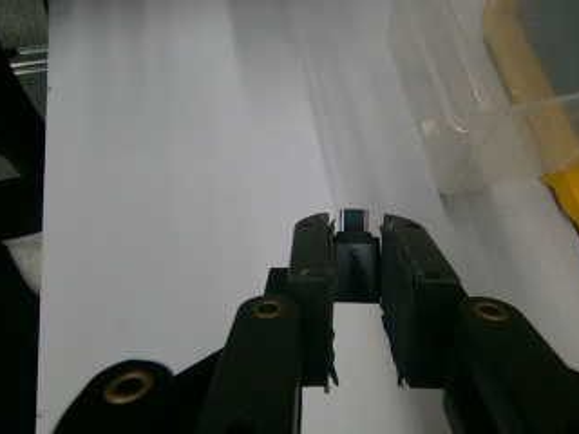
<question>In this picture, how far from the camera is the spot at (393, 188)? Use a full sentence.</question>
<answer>The camera depth at the spot at (393, 188) is 0.237 m.</answer>
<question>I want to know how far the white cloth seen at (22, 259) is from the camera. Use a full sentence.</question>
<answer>Looking through the camera, the white cloth seen at (22, 259) is about 0.342 m away.</answer>
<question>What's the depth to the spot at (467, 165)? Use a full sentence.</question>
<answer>The z-distance from the camera to the spot at (467, 165) is 0.178 m.</answer>
